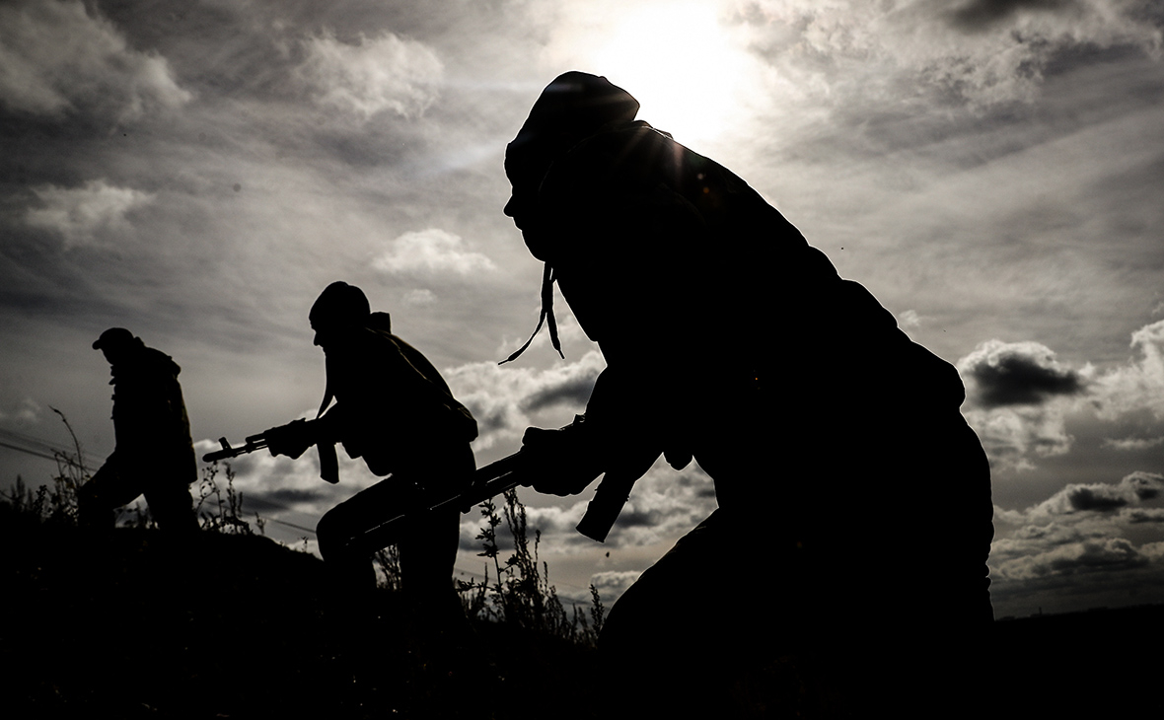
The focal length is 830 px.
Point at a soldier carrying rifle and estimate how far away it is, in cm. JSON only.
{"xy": [389, 445], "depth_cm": 351.1}
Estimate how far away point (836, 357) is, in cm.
150.2
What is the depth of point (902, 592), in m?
1.43
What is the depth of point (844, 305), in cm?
154.8
